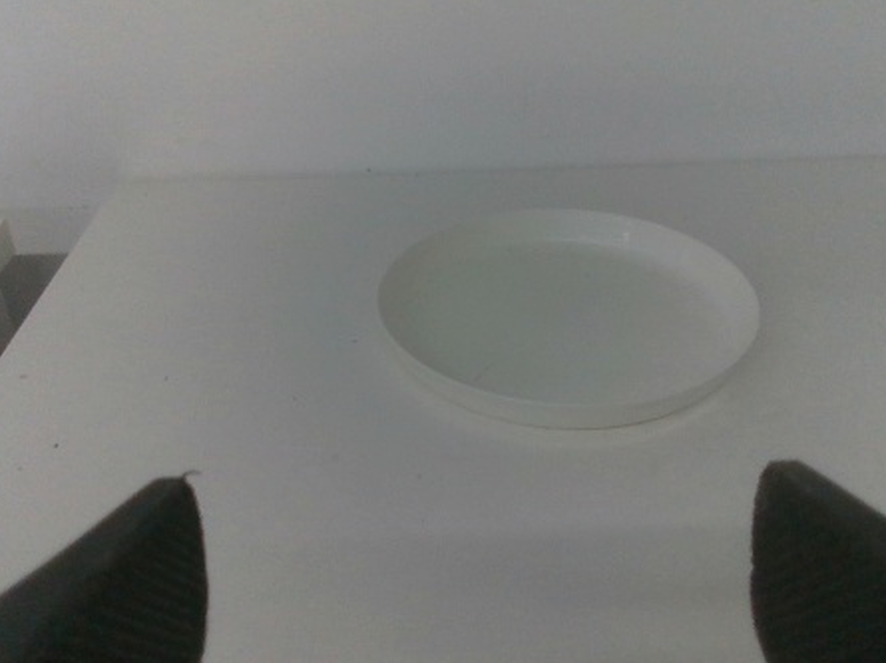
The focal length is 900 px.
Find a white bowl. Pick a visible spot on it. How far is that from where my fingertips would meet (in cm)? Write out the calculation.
Where the fingertips would meet: at (479, 539), depth ≈ 11.9 cm
White bowl: at (572, 317), depth ≈ 45.6 cm
Forward = object depth − fingertip depth = 45.6 − 11.9 = 33.7 cm
Right of the fingertips ≈ 5.8 cm
Down from the fingertips ≈ -2.5 cm
Total distance = √(forward² + right² + down²) = √(33.7² + 5.8² + (-2.5)²) = 34.3 cm
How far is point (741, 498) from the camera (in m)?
0.347
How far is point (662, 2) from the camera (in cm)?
57.6
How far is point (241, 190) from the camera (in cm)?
60.5
